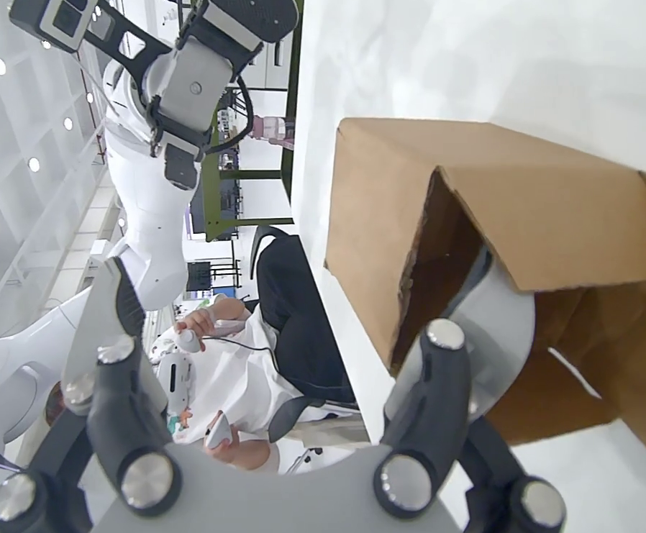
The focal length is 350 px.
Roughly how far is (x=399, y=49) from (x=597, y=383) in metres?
0.237

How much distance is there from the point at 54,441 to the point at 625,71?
0.202 metres

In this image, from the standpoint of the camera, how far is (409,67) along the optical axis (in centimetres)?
23.3

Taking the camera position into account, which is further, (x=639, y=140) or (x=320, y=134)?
(x=320, y=134)

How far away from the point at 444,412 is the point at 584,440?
0.121 metres

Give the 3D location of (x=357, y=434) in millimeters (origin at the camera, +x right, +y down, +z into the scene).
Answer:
(94, 450, 959)

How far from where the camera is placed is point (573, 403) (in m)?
0.134

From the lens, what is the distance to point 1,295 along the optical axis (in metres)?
3.848

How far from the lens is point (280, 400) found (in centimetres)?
80.2

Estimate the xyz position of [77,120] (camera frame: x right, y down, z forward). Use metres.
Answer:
(-4.076, -2.418, 5.100)

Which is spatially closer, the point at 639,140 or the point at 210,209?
the point at 639,140

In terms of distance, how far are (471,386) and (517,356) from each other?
1.3 centimetres

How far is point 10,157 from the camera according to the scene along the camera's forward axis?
3928 mm

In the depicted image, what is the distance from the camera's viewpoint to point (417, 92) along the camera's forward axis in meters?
0.229

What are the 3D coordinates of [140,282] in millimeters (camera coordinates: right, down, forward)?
(-278, 23, 505)

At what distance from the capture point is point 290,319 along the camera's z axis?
0.723m

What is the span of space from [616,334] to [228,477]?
0.142m

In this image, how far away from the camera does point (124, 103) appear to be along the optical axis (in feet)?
0.998

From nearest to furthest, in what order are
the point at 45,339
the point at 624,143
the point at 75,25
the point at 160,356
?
the point at 624,143 < the point at 75,25 < the point at 45,339 < the point at 160,356

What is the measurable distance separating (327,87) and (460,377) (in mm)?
389

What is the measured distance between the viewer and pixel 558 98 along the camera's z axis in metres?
0.138

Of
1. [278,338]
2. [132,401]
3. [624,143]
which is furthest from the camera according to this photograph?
[278,338]
